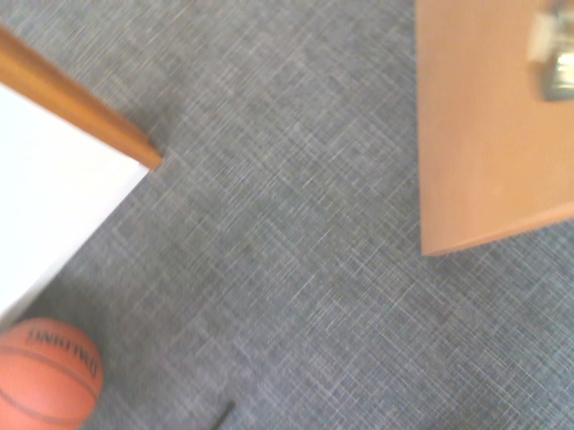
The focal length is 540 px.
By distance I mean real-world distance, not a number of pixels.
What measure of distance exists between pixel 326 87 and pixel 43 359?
0.79 meters

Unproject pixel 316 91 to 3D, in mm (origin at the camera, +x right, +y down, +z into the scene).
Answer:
(66, -278, 1211)

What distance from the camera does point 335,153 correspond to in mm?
1187

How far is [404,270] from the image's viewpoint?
1.14 metres

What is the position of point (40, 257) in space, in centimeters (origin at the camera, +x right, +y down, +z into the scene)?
(-51.1, 8.6, 114.1)

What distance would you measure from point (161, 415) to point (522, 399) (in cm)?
73.4

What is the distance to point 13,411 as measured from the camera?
0.97 m

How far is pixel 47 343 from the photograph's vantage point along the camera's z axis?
1.03 m

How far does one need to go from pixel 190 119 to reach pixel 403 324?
2.118 ft

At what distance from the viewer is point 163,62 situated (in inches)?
49.45

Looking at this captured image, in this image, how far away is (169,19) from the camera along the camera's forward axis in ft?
4.16

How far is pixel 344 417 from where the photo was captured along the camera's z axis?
43.83 inches

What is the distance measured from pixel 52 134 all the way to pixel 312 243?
549 millimetres

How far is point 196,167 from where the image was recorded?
1214mm

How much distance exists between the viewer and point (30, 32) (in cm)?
130.5

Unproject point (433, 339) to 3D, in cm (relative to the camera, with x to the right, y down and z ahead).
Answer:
(30.0, 25.1, 111.5)

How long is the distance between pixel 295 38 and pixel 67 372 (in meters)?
0.84

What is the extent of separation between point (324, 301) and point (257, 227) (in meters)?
0.21
